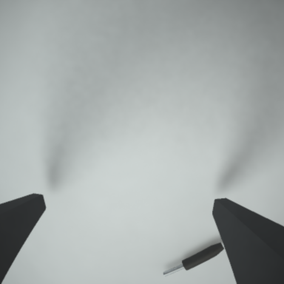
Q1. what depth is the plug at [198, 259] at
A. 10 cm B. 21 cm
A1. A

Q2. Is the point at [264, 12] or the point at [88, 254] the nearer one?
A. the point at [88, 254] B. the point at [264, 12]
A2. B

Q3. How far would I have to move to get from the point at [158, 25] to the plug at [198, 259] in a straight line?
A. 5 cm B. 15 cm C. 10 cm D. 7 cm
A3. B

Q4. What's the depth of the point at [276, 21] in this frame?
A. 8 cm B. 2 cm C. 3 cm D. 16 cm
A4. A

